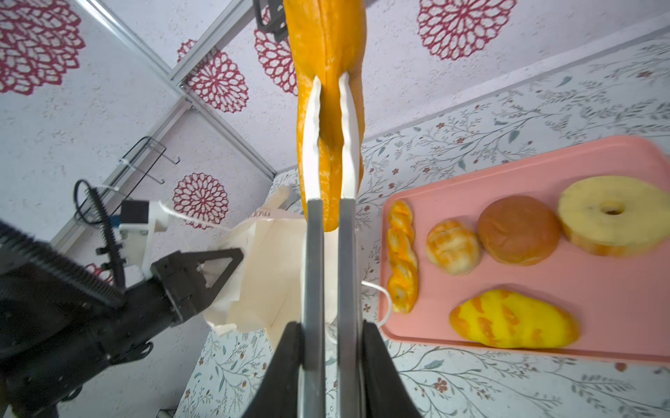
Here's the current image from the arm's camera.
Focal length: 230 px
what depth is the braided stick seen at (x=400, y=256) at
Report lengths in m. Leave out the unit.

0.403

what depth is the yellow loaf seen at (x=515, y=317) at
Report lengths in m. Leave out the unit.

0.270

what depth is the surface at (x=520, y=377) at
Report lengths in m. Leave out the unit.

0.270

